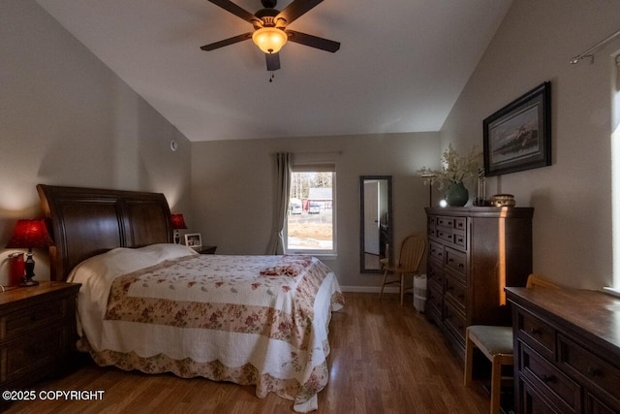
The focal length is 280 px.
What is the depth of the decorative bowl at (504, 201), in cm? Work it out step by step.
Edge pixels: (491, 200), (515, 200)
Actual size ≈ 18.6 cm
Size in pixels = 515 − 491 = 24 px
Depth = focal length × actual size ÷ size in pixels = 280 × 18.6 ÷ 24 = 217.0 cm
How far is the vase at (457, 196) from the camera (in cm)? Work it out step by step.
Edge pixels: (457, 182), (457, 206)
Actual size ≈ 24.8 cm
Size in pixels = 206 − 182 = 24 px
Depth = focal length × actual size ÷ size in pixels = 280 × 24.8 ÷ 24 = 289.3 cm
